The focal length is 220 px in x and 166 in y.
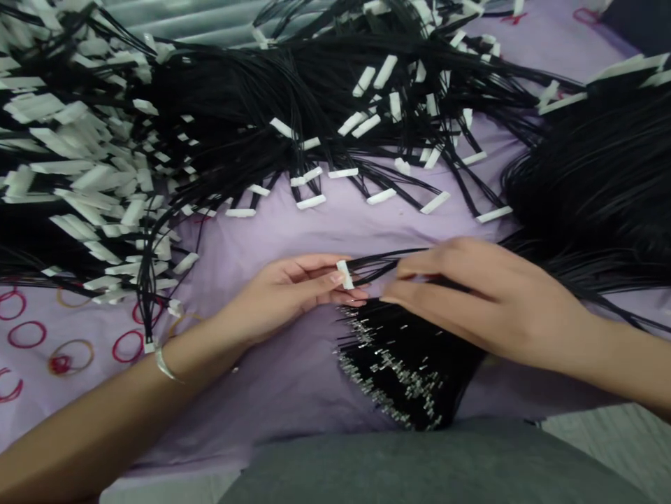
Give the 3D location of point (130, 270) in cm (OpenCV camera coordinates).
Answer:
(-17.0, 2.0, 17.2)

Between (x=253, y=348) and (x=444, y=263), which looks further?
(x=253, y=348)

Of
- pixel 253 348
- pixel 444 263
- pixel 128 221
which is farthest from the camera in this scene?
pixel 253 348

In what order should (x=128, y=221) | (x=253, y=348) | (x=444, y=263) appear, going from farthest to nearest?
(x=253, y=348) → (x=128, y=221) → (x=444, y=263)

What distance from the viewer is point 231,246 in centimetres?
22.7

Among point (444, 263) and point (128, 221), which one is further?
point (128, 221)

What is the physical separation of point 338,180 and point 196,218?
17.0 centimetres

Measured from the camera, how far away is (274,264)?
0.18 metres

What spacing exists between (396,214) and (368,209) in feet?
0.10

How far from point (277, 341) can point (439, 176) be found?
286mm

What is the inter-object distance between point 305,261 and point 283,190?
12.2cm

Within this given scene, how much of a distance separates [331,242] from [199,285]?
0.15m

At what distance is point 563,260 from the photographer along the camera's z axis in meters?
0.19

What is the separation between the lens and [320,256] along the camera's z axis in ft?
0.64

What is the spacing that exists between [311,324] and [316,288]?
0.06m

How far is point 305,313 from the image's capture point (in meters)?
0.21

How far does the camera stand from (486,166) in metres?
0.25

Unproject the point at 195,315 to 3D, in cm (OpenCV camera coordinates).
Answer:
(-14.1, 8.5, 21.3)

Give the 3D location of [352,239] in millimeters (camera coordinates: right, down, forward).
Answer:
(17, -17, 232)

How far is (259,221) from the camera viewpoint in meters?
0.24

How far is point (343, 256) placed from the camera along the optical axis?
197 mm

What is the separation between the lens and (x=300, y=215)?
24.1cm
